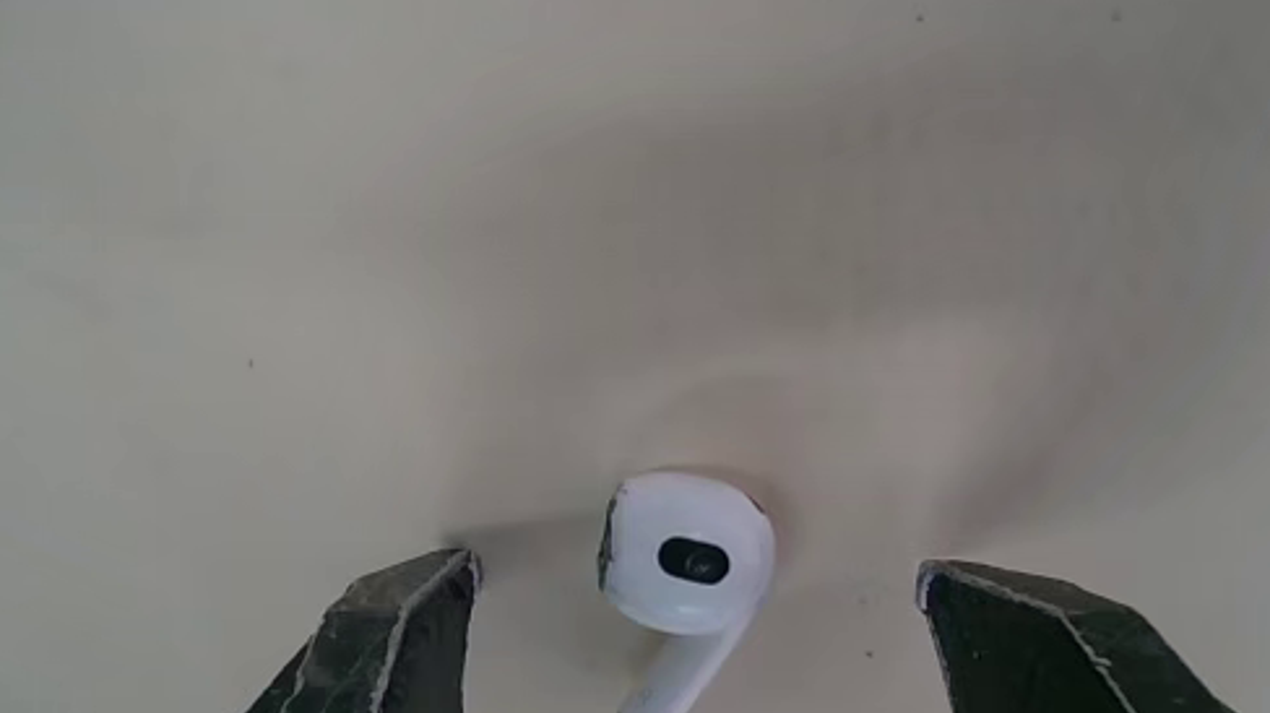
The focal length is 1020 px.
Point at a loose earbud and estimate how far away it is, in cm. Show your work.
Position in the image: (688, 552)
Edge pixels: (620, 608), (758, 608)
Apparent size = 758 - 620 = 138 px
True size ≈ 1.4 cm
Depth = focal length · true size / apparent size = 1020 · 1.4 / 138 = 10.3 cm
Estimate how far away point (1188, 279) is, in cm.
9.4
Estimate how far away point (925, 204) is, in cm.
9.1
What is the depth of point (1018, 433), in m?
0.10
